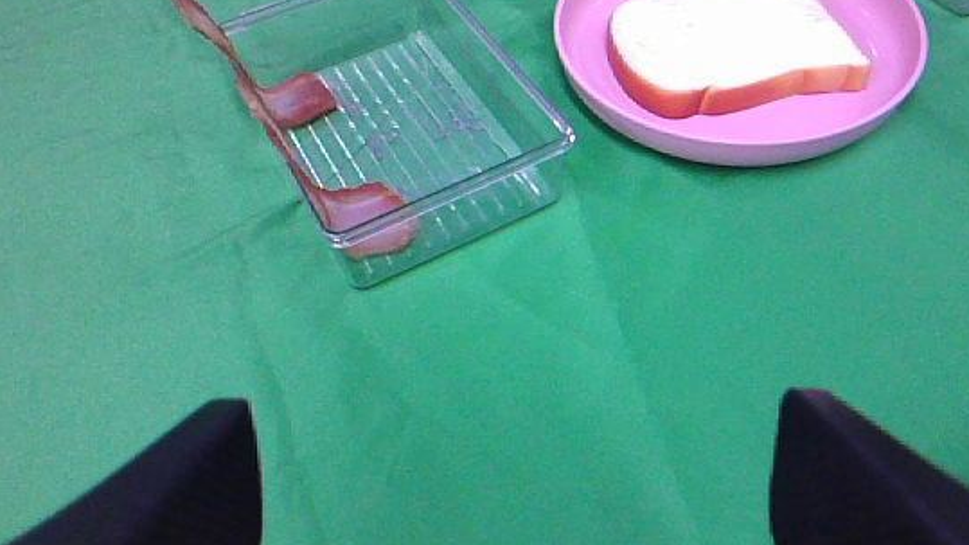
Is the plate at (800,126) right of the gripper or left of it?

right

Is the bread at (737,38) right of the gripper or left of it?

right

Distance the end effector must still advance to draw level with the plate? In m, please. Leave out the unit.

0.380

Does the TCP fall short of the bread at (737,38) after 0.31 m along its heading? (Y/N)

Y

